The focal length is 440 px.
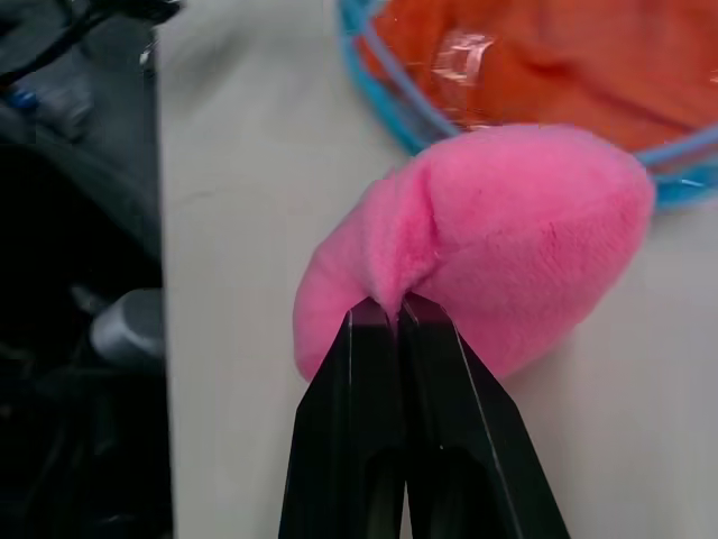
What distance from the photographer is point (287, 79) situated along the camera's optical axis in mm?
315

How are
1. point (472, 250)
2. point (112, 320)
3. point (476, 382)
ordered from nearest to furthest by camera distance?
1. point (476, 382)
2. point (472, 250)
3. point (112, 320)

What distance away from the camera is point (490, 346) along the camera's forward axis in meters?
0.106

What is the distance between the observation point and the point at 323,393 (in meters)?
0.066

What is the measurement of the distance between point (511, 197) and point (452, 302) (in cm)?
2.6

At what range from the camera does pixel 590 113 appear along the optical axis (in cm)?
18.4

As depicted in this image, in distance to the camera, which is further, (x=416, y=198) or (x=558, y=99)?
(x=558, y=99)

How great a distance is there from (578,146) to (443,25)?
0.166 m

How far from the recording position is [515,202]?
8.8cm

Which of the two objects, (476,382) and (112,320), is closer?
(476,382)

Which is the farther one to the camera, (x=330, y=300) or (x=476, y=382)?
(x=330, y=300)

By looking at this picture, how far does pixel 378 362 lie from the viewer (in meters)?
0.068

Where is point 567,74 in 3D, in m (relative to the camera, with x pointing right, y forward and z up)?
(0.094, 0.193, 0.086)

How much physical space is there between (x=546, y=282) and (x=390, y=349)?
0.043 metres

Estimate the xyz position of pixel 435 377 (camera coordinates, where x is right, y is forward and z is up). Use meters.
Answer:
(0.012, 0.066, -0.016)

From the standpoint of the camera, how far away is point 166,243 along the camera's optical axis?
28.7 centimetres

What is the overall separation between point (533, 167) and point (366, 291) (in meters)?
0.042

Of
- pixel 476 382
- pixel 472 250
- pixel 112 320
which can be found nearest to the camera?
pixel 476 382

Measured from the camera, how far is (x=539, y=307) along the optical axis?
99mm

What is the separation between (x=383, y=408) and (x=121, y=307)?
0.394 metres

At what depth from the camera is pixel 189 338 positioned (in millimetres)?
237

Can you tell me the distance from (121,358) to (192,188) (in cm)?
17.8

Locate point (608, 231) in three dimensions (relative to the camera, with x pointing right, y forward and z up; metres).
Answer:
(0.051, 0.088, 0.007)
